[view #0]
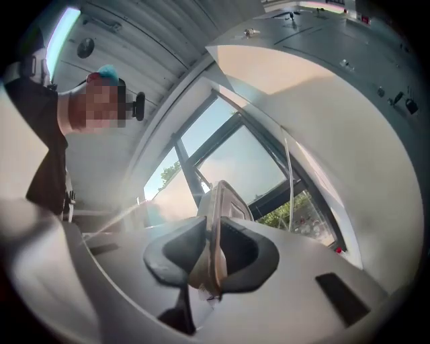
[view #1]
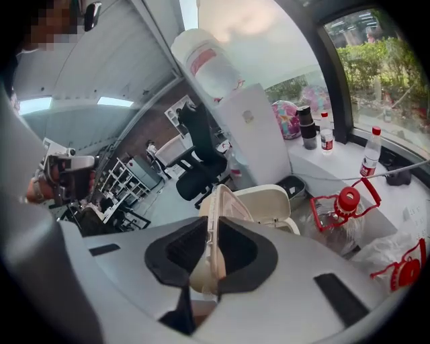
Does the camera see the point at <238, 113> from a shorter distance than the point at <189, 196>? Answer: Yep.
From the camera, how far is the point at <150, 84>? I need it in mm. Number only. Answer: 2333
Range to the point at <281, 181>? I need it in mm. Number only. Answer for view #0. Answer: 874
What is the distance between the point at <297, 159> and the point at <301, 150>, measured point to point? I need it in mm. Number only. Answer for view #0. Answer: 182
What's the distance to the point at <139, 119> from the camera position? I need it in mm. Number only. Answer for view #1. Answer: 3289
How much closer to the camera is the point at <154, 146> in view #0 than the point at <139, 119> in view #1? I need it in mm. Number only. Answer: 1666
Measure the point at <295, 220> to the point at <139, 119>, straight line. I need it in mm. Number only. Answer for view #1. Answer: 5011
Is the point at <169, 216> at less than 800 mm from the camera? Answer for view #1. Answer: Nope.
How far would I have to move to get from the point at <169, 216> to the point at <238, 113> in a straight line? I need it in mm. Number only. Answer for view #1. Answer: 1835
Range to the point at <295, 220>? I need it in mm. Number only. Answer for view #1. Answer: 534
